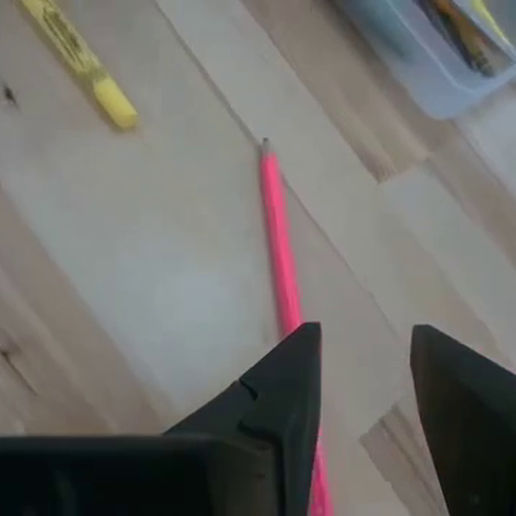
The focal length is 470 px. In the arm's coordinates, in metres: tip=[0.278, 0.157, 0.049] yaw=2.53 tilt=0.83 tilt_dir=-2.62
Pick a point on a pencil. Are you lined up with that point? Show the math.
Pencil: pixel (281, 244)
Going straight down, the gripper lands at: (269, 376)
Offset right in the picture ~ 0.002 m
Offset up in the picture ~ 0.053 m
Picture right, in the arm's axes = (cos(yaw), sin(yaw)) = (cos(2.53), sin(2.53)) = (-0.819, 0.574)
Picture up, in the arm's axes = (-sin(yaw), cos(yaw)) = (-0.574, -0.819)
Move = offset right * picture right + offset up * picture up = 0.002 * (-0.819, 0.574) + 0.053 * (-0.574, -0.819) = (-0.032, -0.042) m
New position = tip + move = (0.278, 0.157) + (-0.032, -0.042) = (0.246, 0.115) m
Distance to move = sqrt((-0.032)**2 + (-0.042)**2) = 0.053 m
Lined up (within 0.02 m)? 0.053 >= 0.02, so no
